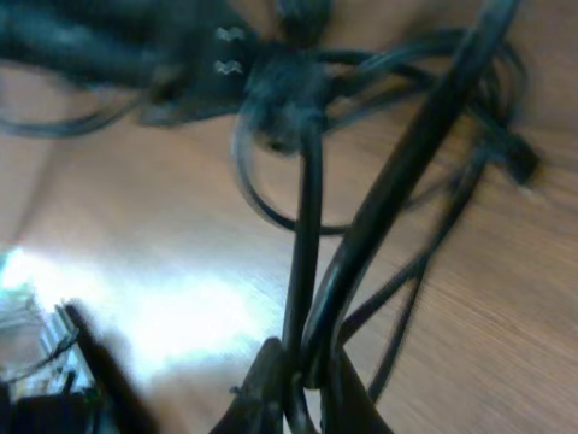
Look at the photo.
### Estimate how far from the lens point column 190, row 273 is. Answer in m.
0.39 m

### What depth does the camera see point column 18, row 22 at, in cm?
19 cm

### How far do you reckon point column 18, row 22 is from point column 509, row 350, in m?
0.29 m

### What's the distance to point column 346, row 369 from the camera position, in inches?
3 in

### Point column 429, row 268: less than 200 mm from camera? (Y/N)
N

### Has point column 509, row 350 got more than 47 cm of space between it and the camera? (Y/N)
N

